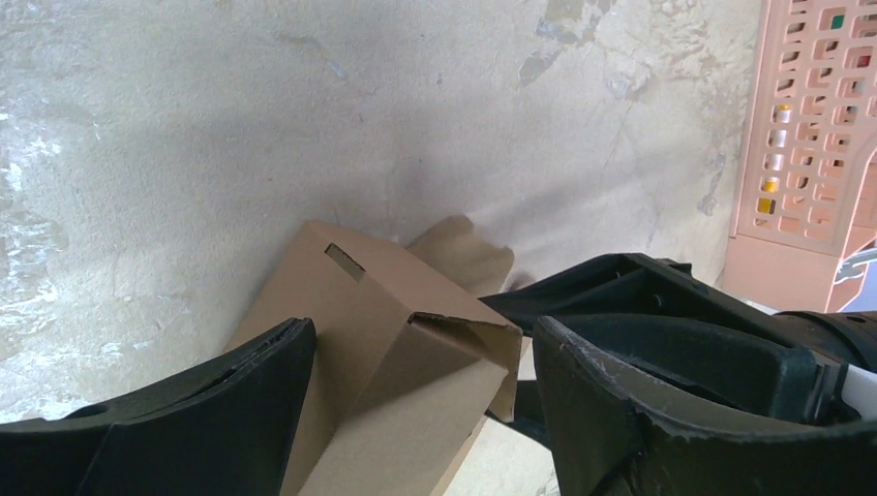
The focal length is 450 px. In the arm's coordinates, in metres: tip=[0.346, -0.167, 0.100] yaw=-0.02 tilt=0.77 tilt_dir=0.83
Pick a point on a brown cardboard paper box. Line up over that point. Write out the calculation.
Brown cardboard paper box: at (418, 350)
Spot straight below the gripper: (422, 327)
Offset right in the picture ~ -0.008 m
Offset up in the picture ~ -0.001 m
Picture right, in the arm's axes = (cos(yaw), sin(yaw)) = (cos(-0.02), sin(-0.02)) = (1.000, -0.020)
Picture up, in the arm's axes = (-sin(yaw), cos(yaw)) = (0.020, 1.000)
Move = offset right * picture right + offset up * picture up = -0.008 * (1.000, -0.020) + (-0.001) * (0.020, 1.000) = (-0.008, -0.001) m
Target = tip + move = (0.346, -0.167) + (-0.008, -0.001) = (0.338, -0.168) m
Distance to move = sqrt((-0.008)**2 + (-0.001)**2) = 0.008 m
Lined up before the move (within 0.02 m)? 0.008 < 0.02, so yes
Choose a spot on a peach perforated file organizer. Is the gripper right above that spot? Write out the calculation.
Peach perforated file organizer: at (805, 216)
Spot straight below the gripper: (422, 327)
Offset right in the picture ~ 0.399 m
Offset up in the picture ~ -0.008 m, after correcting for the viewing angle (in raw pixels, the point is above the landing spot)
Picture right, in the arm's axes = (cos(yaw), sin(yaw)) = (cos(-0.02), sin(-0.02)) = (1.000, -0.020)
Picture up, in the arm's axes = (-sin(yaw), cos(yaw)) = (0.020, 1.000)
Move = offset right * picture right + offset up * picture up = 0.399 * (1.000, -0.020) + (-0.008) * (0.020, 1.000) = (0.399, -0.016) m
Target = tip + move = (0.346, -0.167) + (0.399, -0.016) = (0.745, -0.183) m
Distance to move = sqrt(0.399**2 + (-0.016)**2) = 0.399 m
Lined up (within 0.02 m)? 0.399 >= 0.02, so no
